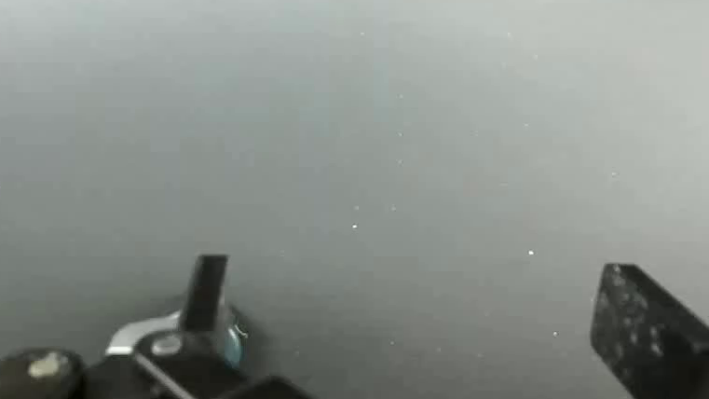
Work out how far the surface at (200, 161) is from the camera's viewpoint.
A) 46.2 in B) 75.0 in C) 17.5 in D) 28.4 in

C)

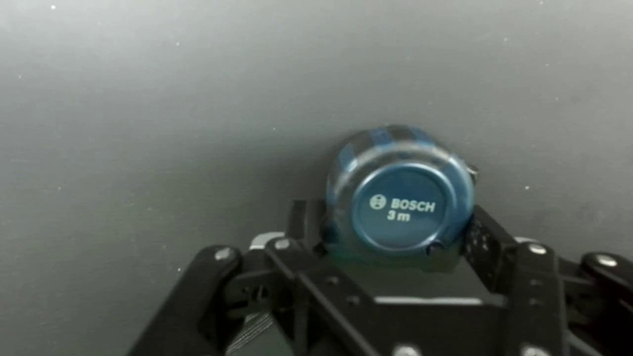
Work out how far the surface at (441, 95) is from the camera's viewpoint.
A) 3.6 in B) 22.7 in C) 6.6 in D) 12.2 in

C)

